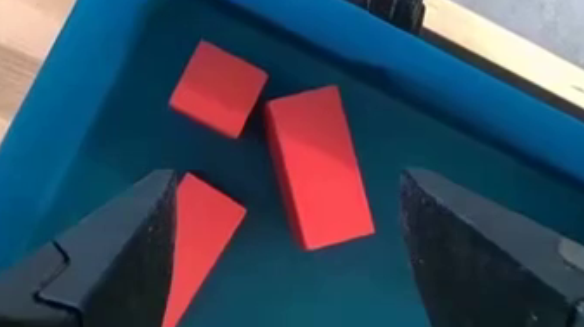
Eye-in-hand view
hey, in this photo is the red block near x=305, y=118 on the left or right side of the orange block near x=208, y=213?
A) left
B) right
B) right
Against the red block near x=305, y=118, is the orange block near x=208, y=213 down or up in the picture?
A) up
B) down
B) down
